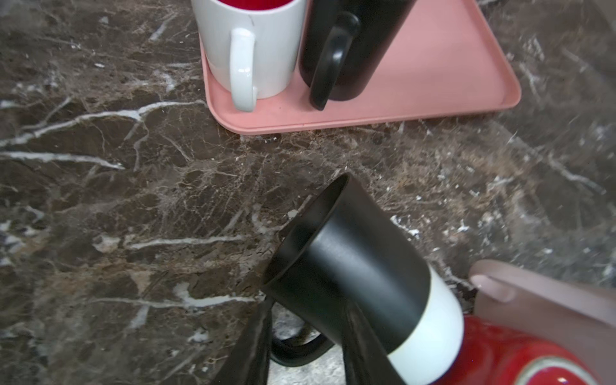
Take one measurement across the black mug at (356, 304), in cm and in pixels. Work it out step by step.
Physical size ≈ 10.9 cm
Edge pixels: (287, 365), (417, 252)
Apparent size = √((417 - 287)² + (365 - 252)²) = 172 px
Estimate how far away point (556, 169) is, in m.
0.270
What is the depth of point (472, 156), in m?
0.248
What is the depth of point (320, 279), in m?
0.102
